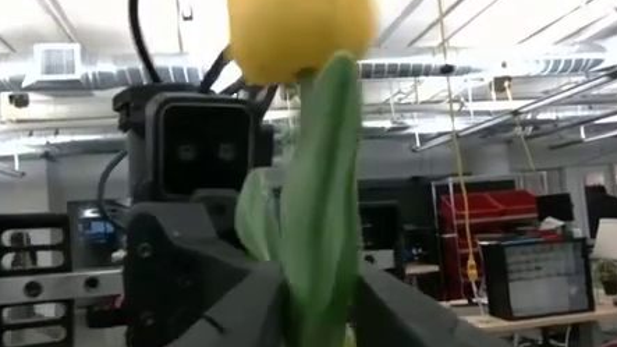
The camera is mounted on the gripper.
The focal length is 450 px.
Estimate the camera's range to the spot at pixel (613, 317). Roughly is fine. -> 2.4m
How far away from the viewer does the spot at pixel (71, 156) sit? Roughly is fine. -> 4.7m
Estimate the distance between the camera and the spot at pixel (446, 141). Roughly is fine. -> 5.2m
